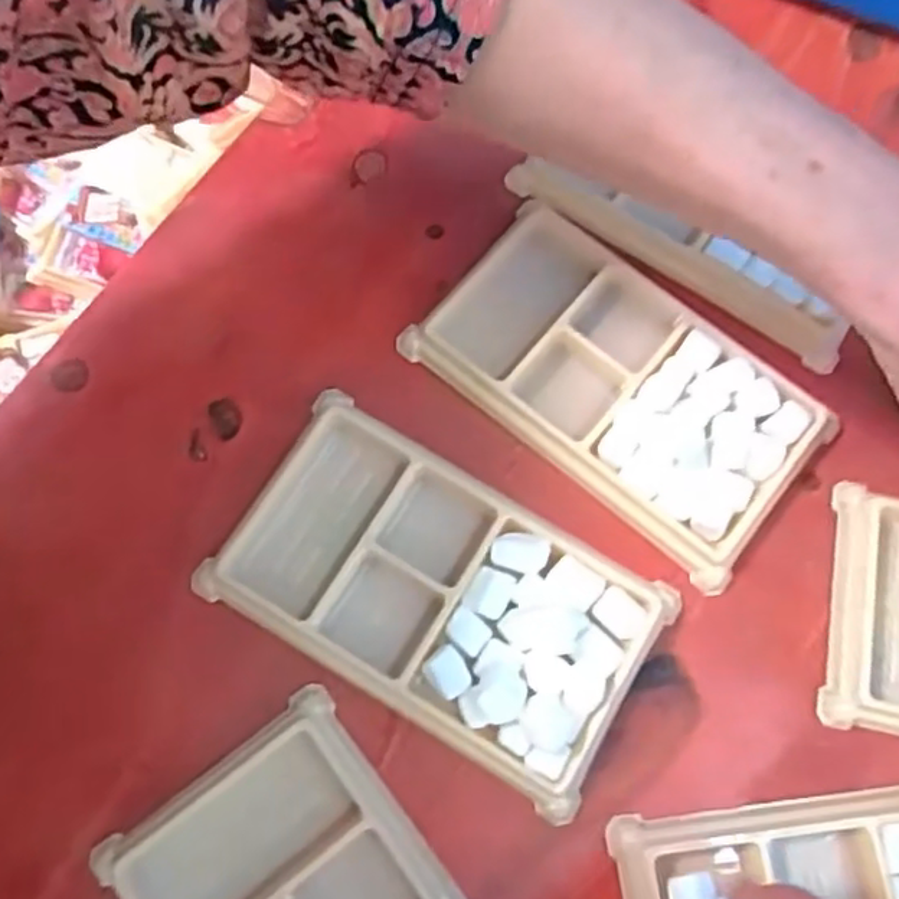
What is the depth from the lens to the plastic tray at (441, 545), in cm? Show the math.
Opposite edges: (266, 485), (619, 711)
Actual size across the line of sight ≈ 13.3 cm
Size in the image = √((619 − 266)² + (711 − 485)²) = 419 px
Focal length ≈ 820 px
Distance from the camera = focal length × actual size / size in the image = 820 × 13.3 / 419 = 26.0 cm
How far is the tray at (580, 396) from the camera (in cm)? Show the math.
Opposite edges: (471, 269), (774, 507)
Actual size across the line of sight ≈ 13.4 cm
Size in the image = √((774 − 471)² + (507 − 269)²) = 385 px
Distance from the camera = focal length × actual size / size in the image = 820 × 13.4 / 385 = 28.5 cm
